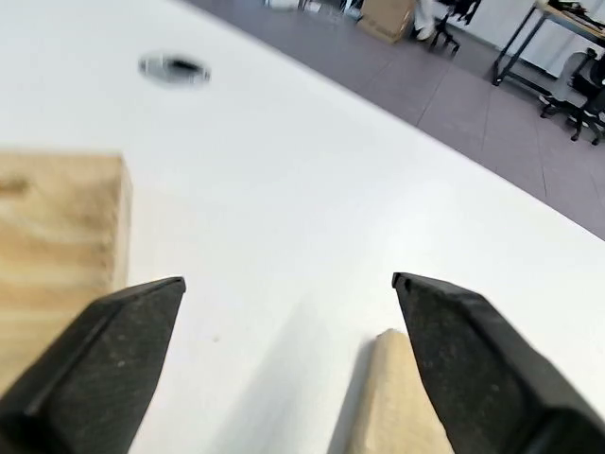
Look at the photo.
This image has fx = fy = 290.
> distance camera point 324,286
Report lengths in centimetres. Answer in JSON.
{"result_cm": 19.0}
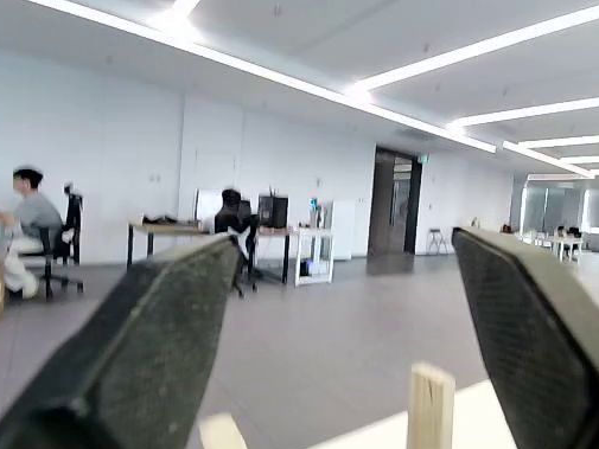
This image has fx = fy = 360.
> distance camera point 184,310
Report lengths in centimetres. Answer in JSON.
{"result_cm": 7.2}
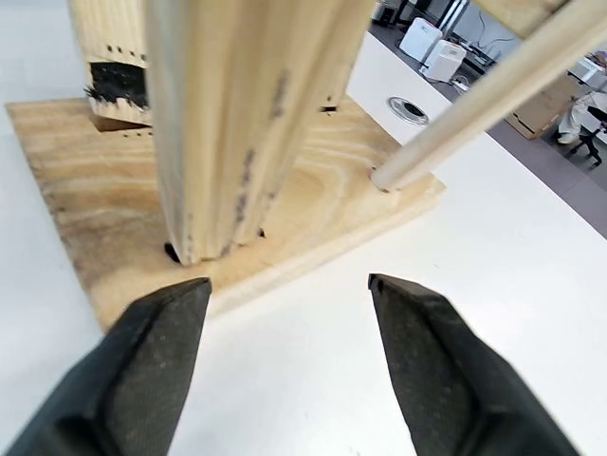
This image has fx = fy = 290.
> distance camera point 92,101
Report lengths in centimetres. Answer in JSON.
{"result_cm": 15.8}
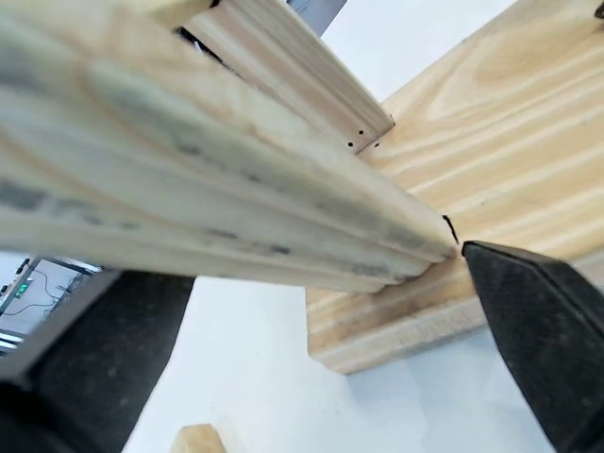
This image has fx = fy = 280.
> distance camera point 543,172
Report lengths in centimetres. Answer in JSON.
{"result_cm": 10.6}
